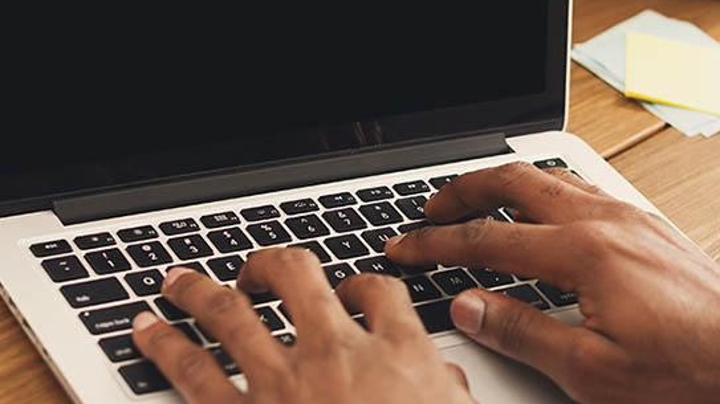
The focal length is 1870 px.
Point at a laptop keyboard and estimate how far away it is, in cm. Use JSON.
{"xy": [224, 249], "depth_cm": 79.2}
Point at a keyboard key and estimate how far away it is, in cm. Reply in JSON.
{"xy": [127, 347], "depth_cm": 73.2}
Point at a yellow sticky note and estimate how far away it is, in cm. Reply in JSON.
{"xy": [698, 78], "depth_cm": 102.8}
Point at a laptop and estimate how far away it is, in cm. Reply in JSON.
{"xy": [256, 27], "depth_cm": 82.2}
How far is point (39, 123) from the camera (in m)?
0.781
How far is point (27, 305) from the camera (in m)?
0.747
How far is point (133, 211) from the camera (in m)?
0.803
